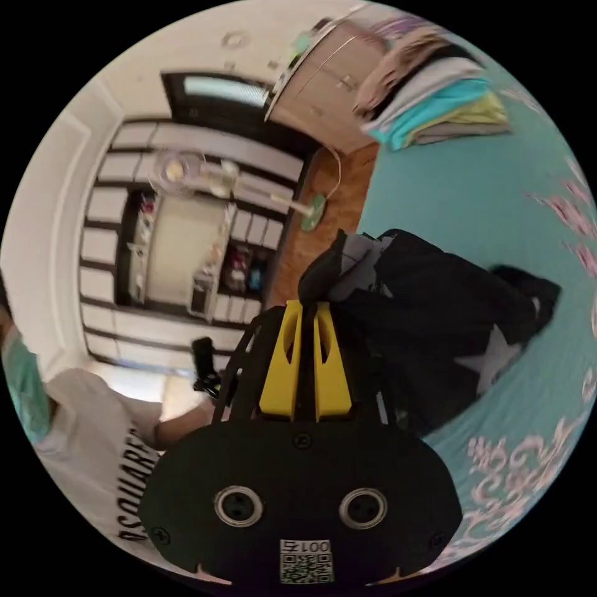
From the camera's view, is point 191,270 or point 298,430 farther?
point 191,270

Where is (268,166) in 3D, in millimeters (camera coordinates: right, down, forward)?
(-472, -2038, 2050)

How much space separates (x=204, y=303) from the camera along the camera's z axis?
2501mm

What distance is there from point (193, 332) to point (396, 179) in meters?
3.003

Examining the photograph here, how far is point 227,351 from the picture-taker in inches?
111.58

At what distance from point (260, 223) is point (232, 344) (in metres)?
2.009

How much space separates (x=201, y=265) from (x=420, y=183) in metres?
2.922

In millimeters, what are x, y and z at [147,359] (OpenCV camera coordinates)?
(-2657, 916, 2234)

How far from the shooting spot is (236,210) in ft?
7.092

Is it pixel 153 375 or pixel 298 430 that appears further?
pixel 153 375

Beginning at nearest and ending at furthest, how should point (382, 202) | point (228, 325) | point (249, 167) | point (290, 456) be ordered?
point (290, 456)
point (382, 202)
point (249, 167)
point (228, 325)

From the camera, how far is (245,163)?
6.279ft

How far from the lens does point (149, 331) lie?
2.150 metres

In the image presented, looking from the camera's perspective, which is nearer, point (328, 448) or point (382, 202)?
point (328, 448)

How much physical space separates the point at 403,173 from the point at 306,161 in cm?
272.7

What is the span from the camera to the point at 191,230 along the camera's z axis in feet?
7.368

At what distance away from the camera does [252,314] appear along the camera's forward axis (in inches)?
107.65

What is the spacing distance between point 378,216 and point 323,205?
1607mm

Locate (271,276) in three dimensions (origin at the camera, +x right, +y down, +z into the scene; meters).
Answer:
(-0.469, -0.475, 2.740)

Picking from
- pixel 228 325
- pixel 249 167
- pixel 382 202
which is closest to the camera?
pixel 382 202

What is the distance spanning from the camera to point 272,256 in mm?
2672

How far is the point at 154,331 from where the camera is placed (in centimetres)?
218.6

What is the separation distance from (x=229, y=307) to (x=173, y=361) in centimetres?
146.0
